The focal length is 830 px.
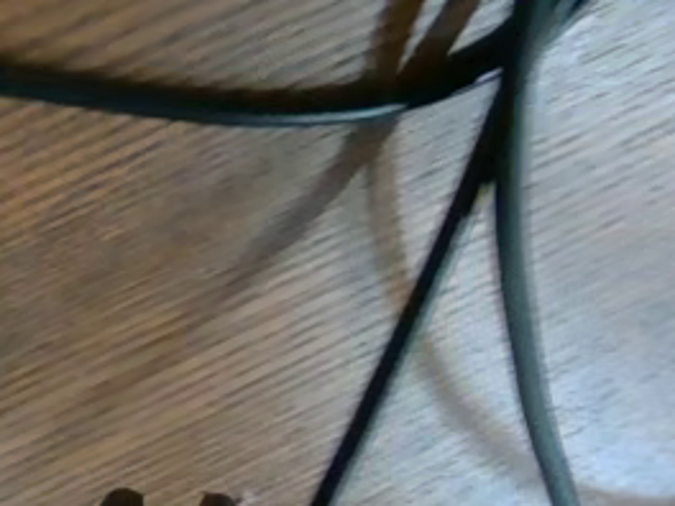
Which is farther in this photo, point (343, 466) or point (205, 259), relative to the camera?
point (343, 466)

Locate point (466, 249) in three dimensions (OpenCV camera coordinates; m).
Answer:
(0.018, -0.001, 0.128)

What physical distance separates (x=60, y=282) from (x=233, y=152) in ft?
0.088

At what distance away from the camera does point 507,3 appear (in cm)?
10.9

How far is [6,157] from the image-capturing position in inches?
3.47

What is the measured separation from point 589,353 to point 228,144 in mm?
84

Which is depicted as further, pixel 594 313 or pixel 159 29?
pixel 594 313

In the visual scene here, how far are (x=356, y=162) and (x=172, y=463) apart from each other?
0.053 m

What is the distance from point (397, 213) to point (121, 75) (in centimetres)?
4.5

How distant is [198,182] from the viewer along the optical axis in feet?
0.331

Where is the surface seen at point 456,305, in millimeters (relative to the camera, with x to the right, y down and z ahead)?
(18, 8, 133)

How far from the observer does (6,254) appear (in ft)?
0.308

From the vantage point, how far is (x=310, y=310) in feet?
0.394

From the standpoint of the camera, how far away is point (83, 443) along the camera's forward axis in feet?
0.373

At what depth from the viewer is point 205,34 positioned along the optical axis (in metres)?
0.092

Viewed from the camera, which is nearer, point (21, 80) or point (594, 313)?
point (21, 80)

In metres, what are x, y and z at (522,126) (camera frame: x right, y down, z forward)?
(0.024, -0.017, 0.117)

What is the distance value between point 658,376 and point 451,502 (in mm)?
46

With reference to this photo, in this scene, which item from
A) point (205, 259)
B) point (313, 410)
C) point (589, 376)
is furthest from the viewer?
point (589, 376)

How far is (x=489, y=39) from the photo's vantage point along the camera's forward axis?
4.35 inches

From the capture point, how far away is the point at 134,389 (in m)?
0.113

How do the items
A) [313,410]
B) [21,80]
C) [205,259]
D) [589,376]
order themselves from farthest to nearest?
[589,376] > [313,410] > [205,259] > [21,80]

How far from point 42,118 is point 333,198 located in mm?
41
